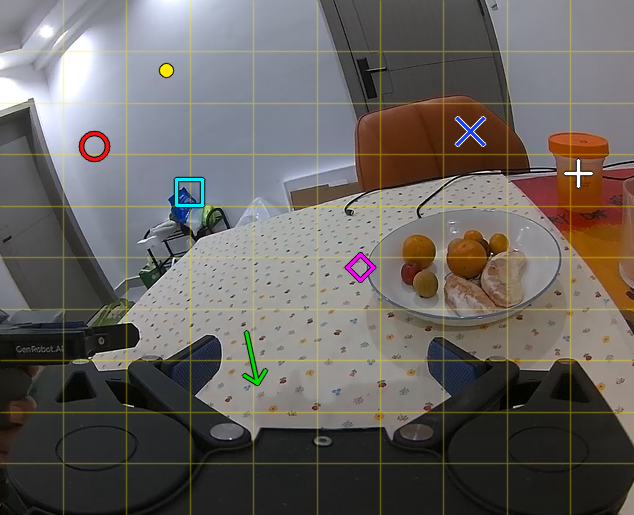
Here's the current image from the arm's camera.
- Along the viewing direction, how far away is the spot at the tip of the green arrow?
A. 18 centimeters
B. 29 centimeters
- B
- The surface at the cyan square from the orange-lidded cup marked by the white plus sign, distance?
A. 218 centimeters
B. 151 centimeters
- A
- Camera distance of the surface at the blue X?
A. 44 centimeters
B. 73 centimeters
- B
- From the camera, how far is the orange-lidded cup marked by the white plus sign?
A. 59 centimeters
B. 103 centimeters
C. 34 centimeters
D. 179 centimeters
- C
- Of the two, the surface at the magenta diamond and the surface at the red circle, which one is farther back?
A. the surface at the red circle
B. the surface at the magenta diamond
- A
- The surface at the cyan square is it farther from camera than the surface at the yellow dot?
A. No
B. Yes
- B
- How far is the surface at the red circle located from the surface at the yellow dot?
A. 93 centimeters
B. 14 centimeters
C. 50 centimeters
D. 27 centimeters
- A
